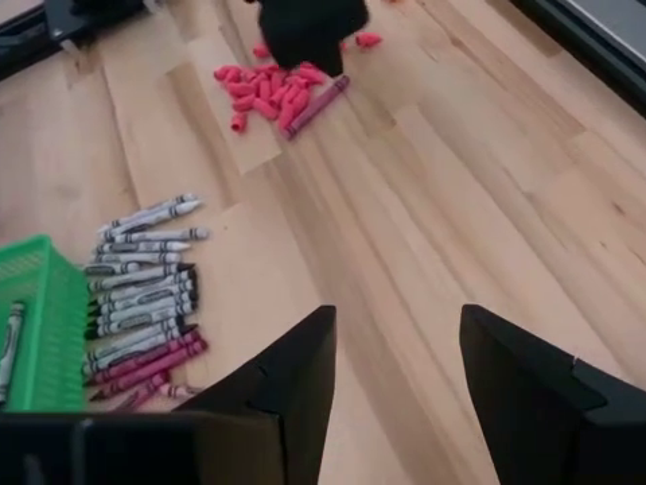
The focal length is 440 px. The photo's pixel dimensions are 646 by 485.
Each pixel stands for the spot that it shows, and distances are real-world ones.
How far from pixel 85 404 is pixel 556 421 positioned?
13.69 inches

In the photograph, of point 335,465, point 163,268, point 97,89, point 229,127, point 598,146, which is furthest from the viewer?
point 97,89

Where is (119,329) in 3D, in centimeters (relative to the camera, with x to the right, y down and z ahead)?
(-15.3, 6.6, 34.4)

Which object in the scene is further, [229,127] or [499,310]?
[229,127]

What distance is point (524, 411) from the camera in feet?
0.24

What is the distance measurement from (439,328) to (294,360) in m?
0.23

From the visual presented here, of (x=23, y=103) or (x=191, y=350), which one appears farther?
(x=23, y=103)

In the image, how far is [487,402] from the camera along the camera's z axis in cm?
8.7

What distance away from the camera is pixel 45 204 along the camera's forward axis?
43.5 cm

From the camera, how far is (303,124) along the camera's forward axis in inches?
15.40

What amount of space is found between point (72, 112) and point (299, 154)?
0.28 metres

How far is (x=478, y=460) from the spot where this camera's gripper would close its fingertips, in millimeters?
185

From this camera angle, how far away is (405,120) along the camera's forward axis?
0.37 meters

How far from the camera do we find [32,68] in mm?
547

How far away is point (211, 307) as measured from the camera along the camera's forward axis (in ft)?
1.10

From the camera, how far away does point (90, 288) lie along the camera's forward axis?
1.207 feet

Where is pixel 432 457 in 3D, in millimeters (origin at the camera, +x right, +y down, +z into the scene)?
(65, 126, 250)

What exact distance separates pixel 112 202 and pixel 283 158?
0.16 m

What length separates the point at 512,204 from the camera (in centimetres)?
30.6

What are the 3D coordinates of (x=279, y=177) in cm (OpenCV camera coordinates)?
(-3.6, -5.5, 37.4)

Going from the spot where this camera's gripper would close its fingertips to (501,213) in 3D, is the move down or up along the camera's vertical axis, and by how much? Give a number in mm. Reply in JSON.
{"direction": "up", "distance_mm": 40}

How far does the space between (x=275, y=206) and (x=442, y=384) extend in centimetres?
18.8

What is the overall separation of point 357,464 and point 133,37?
0.51 m

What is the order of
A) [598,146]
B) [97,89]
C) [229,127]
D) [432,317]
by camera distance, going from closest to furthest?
[432,317] < [598,146] < [229,127] < [97,89]

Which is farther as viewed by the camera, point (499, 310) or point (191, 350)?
point (191, 350)

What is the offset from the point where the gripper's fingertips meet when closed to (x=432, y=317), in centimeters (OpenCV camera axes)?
(5.3, 3.1, 17.9)

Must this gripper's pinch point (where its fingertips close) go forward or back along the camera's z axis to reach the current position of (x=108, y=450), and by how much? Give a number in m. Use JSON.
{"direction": "back", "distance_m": 0.071}
